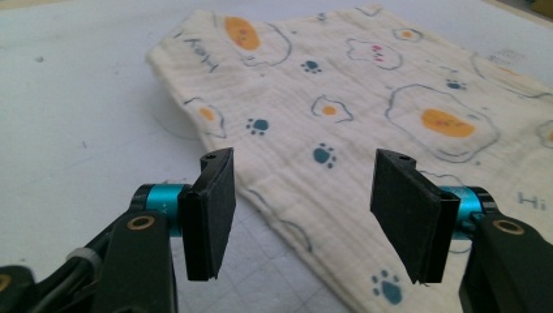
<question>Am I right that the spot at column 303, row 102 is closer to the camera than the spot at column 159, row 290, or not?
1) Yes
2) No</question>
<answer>2)</answer>
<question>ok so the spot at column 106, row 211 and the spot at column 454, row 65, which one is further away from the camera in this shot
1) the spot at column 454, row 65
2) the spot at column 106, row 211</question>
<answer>1)</answer>
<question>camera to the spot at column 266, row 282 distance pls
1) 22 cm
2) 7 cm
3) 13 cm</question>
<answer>3)</answer>
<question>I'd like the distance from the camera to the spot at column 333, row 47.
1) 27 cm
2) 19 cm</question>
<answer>1)</answer>
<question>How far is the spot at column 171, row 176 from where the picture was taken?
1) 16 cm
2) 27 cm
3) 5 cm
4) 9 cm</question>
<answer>1)</answer>
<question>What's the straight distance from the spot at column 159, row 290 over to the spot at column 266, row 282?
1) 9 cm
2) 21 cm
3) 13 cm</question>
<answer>1)</answer>
